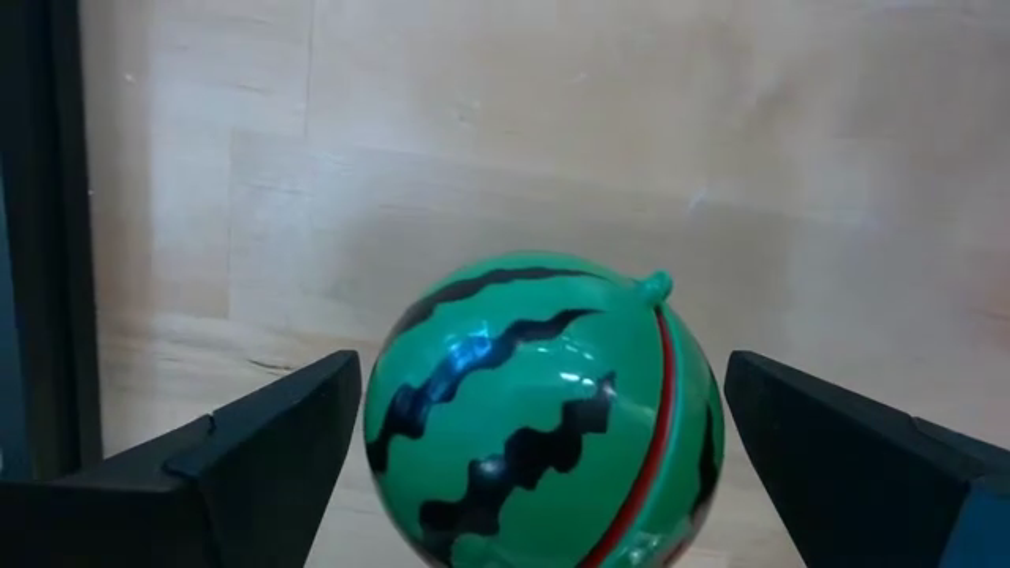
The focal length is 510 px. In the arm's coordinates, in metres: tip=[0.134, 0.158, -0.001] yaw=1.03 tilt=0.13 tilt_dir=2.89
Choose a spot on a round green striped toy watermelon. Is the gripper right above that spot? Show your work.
Round green striped toy watermelon: at (543, 414)
Spot straight below the gripper: (556, 378)
Offset right in the picture ≈ -0.004 m
Offset up in the picture ≈ 0.007 m (measured in the arm's xy plane; from this camera angle, the point appears below the landing spot)
Picture right, in the arm's axes = (cos(yaw), sin(yaw)) = (cos(1.03), sin(1.03)) = (0.515, 0.857)
Picture up, in the arm's axes = (-sin(yaw), cos(yaw)) = (-0.857, 0.515)
Move = offset right × picture right + offset up × picture up = -0.004 × (0.515, 0.857) + 0.007 × (-0.857, 0.515) = (-0.008, 0.000) m
New position = tip + move = (0.134, 0.158) + (-0.008, 0.000) = (0.126, 0.158) m
Length of the move = √((-0.008)² + 0.000²) = 0.008 m
Lined up (within 0.02 m)? 0.008 < 0.02, so yes
